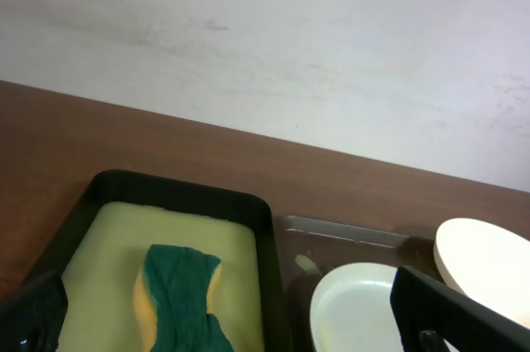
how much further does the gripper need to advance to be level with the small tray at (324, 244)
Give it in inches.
Approximately 9.6 in.

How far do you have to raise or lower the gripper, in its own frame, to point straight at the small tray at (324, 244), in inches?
Down by 7.1 in.

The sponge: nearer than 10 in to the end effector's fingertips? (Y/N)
Y.

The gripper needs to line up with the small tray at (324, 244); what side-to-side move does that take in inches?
Right by 4.4 in.

